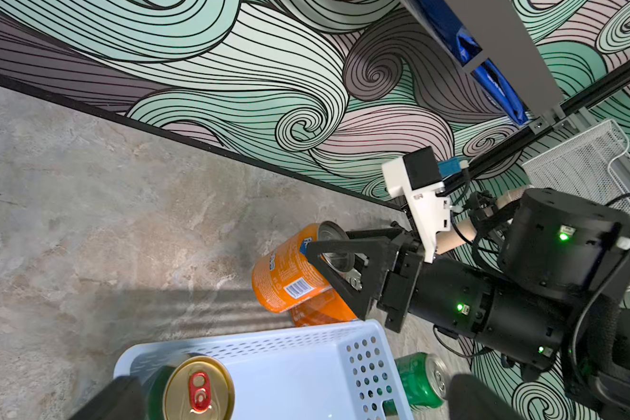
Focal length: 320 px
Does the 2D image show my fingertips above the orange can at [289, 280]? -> no
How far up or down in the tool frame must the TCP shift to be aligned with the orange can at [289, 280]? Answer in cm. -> 13.8 down
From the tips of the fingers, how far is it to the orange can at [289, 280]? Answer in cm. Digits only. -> 26.2
